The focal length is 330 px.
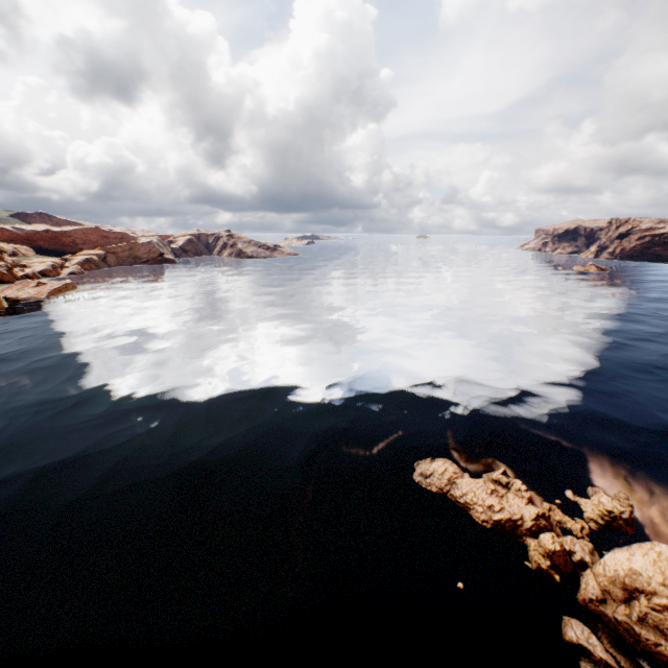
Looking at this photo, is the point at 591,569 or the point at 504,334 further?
the point at 504,334

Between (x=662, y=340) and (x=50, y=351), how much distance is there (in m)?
66.3

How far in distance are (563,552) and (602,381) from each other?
21.4 m

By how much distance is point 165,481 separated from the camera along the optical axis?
16.9m

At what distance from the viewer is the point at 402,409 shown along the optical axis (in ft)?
77.4

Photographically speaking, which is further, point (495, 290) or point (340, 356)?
point (495, 290)

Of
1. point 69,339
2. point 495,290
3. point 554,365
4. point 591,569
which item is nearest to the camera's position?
point 591,569

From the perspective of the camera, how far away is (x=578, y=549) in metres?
12.6

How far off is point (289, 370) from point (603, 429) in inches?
907

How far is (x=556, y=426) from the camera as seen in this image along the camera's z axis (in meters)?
21.6

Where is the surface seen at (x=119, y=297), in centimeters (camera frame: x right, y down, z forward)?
(-3825, -642, 5956)

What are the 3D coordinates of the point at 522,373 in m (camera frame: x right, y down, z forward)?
(16.60, 3.45, 29.42)

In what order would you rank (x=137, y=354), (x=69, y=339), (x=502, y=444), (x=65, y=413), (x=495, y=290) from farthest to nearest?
(x=495, y=290), (x=69, y=339), (x=137, y=354), (x=65, y=413), (x=502, y=444)

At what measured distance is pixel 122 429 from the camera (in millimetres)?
21234

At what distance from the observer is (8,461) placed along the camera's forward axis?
1831cm

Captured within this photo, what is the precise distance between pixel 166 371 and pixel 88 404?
6519mm

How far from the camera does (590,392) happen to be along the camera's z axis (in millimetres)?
25938

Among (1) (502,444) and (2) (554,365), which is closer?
(1) (502,444)

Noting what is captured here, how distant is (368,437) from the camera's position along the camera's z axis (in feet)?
67.0

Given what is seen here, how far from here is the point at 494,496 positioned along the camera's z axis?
592 inches

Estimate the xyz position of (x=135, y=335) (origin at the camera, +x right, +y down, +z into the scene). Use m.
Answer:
(-23.42, 0.18, 39.34)

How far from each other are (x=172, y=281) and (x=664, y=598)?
8458cm

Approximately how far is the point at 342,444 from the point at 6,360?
3429 centimetres
